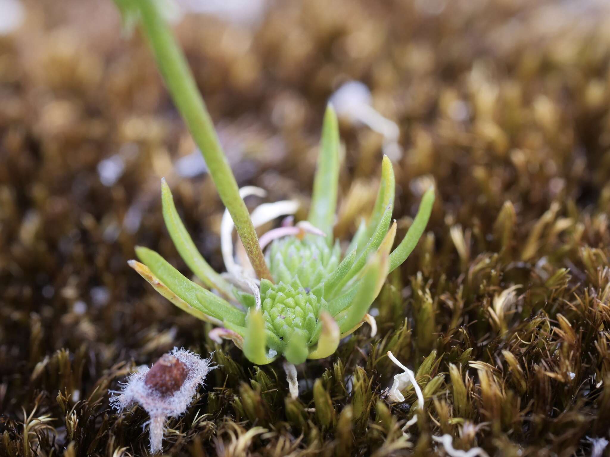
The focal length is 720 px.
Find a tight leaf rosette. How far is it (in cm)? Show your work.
Position in the image: (295, 269)
Endpoints: (180, 308), (429, 216)
Apparent span = sqrt((429 - 180)^2 + (308 - 216)^2) = 265 px
Physical span: about 2.3 cm
Depth = focal length * physical span / apparent span = 720 * 2.3 / 265 = 6.2 cm
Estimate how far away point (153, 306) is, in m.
0.07
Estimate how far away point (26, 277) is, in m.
0.08
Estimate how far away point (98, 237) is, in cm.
8.3
